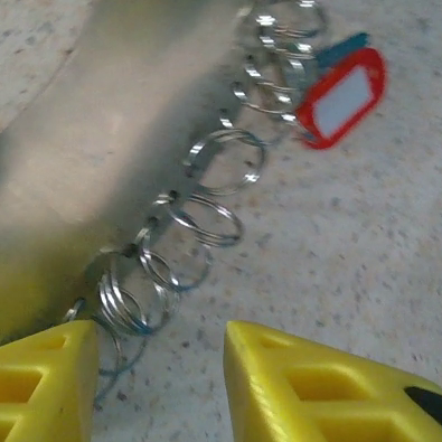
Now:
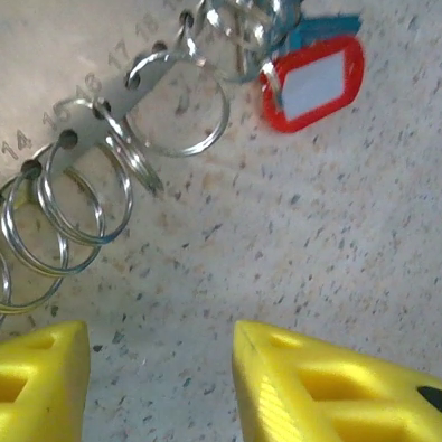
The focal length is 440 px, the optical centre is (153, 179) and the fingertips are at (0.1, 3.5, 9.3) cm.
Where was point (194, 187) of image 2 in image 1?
[242, 206]
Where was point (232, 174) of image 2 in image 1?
[274, 191]
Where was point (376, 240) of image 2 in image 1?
[426, 225]
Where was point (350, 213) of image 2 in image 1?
[393, 204]
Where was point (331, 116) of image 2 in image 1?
[359, 125]
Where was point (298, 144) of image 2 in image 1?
[331, 156]
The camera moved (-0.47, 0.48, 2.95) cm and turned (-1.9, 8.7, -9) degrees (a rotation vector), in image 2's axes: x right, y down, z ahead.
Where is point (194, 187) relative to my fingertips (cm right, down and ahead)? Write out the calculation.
Same point in image 1: (242, 206)
Lens distortion: small
Without the rotation = (242, 206) rotated by (1.9, -8.7, 9) degrees = (170, 199)
Shift in x = 170 - 194 = -24 px
Pixels from centre = 170 - 153 = 17 px
Depth = (focal length * move right - pixels from centre * move ahead) / shift = (440 * (-0.47) - 17 * 2.95) / (-24) = (-206.8 - 50.15) / (-24) = -256.95 / (-24) = 10.7 cm
Right of the camera = (x - centre x) * depth / focal length = (194 - 153) * 10.7 / 440 = 1.0 cm
Down from the camera = (y - centre y) * depth / focal length = (187 - 179) * 10.7 / 440 = 0.2 cm
Offset = (right, down, depth) - fingertips = (1.0, 0.2, 10.7) - (0.1, 3.5, 9.3) = (0.9, -3.3, 1.4) cm
Between the fingers? no
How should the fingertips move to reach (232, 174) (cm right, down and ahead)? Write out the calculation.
Same point in image 1: (274, 191)
Lens distortion: small
Without the rotation = (274, 191) rotated by (1.9, -8.7, 9) degrees = (203, 189)
Shift in x = 203 - 232 = -29 px
Pixels from centre = 203 - 153 = 50 px
Depth = (focal length * move right - pixels from centre * move ahead) / shift = (440 * (-0.47) - 50 * 2.95) / (-29) = (-206.8 - 147.5) / (-29) = -354.3 / (-29) = 12.2 cm
Right of the camera = (x - centre x) * depth / focal length = (232 - 153) * 12.2 / 440 = 2.2 cm
Down from the camera = (y - centre y) * depth / focal length = (174 - 179) * 12.2 / 440 = -0.1 cm
Offset = (right, down, depth) - fingertips = (2.2, -0.1, 12.2) - (0.1, 3.5, 9.3) = (2.1, -3.6, 2.9) cm
Between the fingers? no
